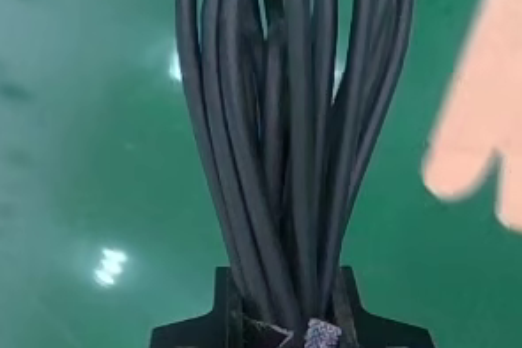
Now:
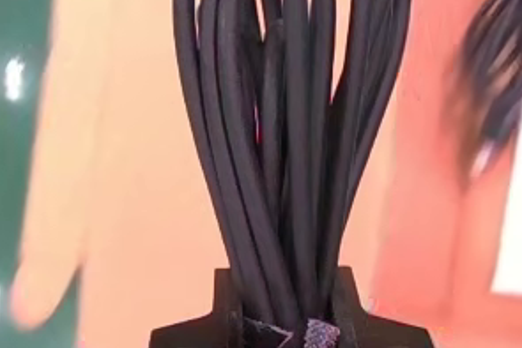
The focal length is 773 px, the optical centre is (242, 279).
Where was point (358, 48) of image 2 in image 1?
moved
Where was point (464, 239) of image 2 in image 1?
out of view
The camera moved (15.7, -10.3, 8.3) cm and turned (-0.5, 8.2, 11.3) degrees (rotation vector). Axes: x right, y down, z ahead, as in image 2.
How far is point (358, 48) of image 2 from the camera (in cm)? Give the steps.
Same point in image 1: it moved, so can't triangulate
Depth ≈ 14.1 cm
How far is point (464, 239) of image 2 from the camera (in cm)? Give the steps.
Same point in image 1: out of view, so can't triangulate
Depth ≈ 31.1 cm
